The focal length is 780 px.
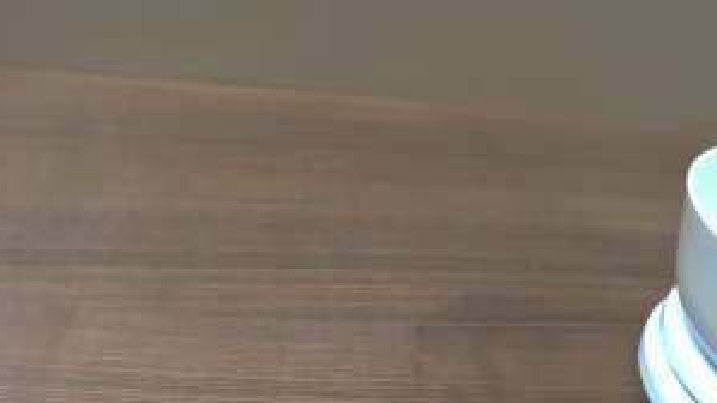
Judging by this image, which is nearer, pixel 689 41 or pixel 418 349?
pixel 418 349

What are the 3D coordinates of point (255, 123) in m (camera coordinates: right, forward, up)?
(-0.073, 0.552, 0.055)

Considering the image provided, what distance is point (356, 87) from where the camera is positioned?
0.620m

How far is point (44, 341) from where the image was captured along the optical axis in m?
0.344

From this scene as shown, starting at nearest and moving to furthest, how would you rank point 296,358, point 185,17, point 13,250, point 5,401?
point 5,401 → point 296,358 → point 13,250 → point 185,17

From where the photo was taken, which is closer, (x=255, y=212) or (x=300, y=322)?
(x=300, y=322)

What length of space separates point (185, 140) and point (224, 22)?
11.5cm

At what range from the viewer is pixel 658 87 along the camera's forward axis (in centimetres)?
64.0

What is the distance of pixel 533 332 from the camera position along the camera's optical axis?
0.393 m

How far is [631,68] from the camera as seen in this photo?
628mm

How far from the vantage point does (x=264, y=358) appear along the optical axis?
35.4 centimetres

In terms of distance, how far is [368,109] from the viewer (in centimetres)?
59.6

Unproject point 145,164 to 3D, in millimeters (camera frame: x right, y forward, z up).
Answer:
(-132, 484, 23)

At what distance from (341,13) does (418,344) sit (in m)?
0.301

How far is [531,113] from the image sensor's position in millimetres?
630

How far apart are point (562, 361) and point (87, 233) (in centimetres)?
25.3

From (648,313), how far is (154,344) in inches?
10.11

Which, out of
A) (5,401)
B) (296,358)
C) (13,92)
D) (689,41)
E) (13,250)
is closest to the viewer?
(5,401)

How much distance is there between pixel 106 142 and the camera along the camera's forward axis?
502mm

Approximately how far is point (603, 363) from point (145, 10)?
40.4 centimetres

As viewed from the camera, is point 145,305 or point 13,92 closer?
point 145,305

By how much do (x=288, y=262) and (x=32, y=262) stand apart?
5.04 inches

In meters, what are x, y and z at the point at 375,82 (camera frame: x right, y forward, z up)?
(0.013, 0.619, 0.095)
